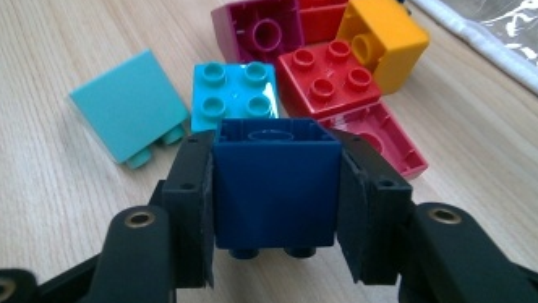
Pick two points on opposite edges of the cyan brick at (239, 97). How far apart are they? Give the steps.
Actual span ≈ 3.2 cm
Endpoints: (192, 97), (277, 97)
Apparent span = 277 - 192 = 85 px
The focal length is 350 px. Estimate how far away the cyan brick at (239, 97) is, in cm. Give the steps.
Depth = focal length * actual span / apparent span = 350 * 3.2 / 85 = 13.2 cm
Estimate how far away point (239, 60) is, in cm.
15.0
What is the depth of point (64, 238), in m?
0.121
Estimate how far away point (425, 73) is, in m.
0.169
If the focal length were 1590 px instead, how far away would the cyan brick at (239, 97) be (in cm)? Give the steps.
Depth = focal length * actual span / apparent span = 1590 * 3.2 / 85 = 59.9 cm
